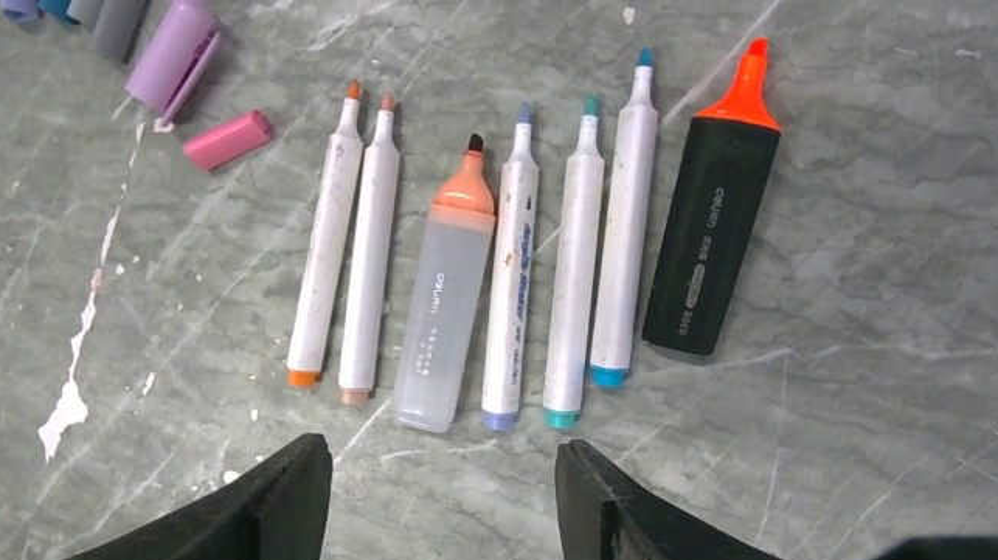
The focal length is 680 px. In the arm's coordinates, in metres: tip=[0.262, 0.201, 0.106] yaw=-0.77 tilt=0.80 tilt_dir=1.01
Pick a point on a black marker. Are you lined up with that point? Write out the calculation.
Black marker: at (711, 219)
Spot straight below the gripper: (506, 398)
Error right in the image ≈ 0.066 m
Error up in the image ≈ 0.060 m
Image right, in the arm's axes = (cos(yaw), sin(yaw)) = (cos(-0.77), sin(-0.77)) = (0.718, -0.696)
Image up, in the arm's axes = (-sin(yaw), cos(yaw)) = (0.696, 0.718)
Move = error right × image right + error up × image up = 0.066 × (0.718, -0.696) + 0.060 × (0.696, 0.718) = (0.089, -0.003) m
New position = tip + move = (0.262, 0.201) + (0.089, -0.003) = (0.351, 0.198) m
Distance to move = √(0.089² + (-0.003)²) = 0.089 m
Lined up (within 0.02 m)? 0.089 ≥ 0.02, so no
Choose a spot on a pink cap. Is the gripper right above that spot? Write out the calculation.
Pink cap: at (225, 138)
Spot straight below the gripper: (506, 398)
Error right in the image ≈ -0.104 m
Error up in the image ≈ 0.094 m
Image right, in the arm's axes = (cos(yaw), sin(yaw)) = (cos(-0.77), sin(-0.77)) = (0.718, -0.696)
Image up, in the arm's axes = (-sin(yaw), cos(yaw)) = (0.696, 0.718)
Move = error right × image right + error up × image up = -0.104 × (0.718, -0.696) + 0.094 × (0.696, 0.718) = (-0.009, 0.140) m
New position = tip + move = (0.262, 0.201) + (-0.009, 0.140) = (0.253, 0.341) m
Distance to move = √((-0.009)² + 0.140²) = 0.140 m
Lined up (within 0.02 m)? 0.140 ≥ 0.02, so no
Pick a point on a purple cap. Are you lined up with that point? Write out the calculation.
Purple cap: at (174, 50)
Spot straight below the gripper: (506, 398)
Error right in the image ≈ -0.116 m
Error up in the image ≈ 0.122 m
Image right, in the arm's axes = (cos(yaw), sin(yaw)) = (cos(-0.77), sin(-0.77)) = (0.718, -0.696)
Image up, in the arm's axes = (-sin(yaw), cos(yaw)) = (0.696, 0.718)
Move = error right × image right + error up × image up = -0.116 × (0.718, -0.696) + 0.122 × (0.696, 0.718) = (0.002, 0.168) m
New position = tip + move = (0.262, 0.201) + (0.002, 0.168) = (0.264, 0.369) m
Distance to move = √(0.002² + 0.168²) = 0.168 m
Lined up (within 0.02 m)? 0.168 ≥ 0.02, so no
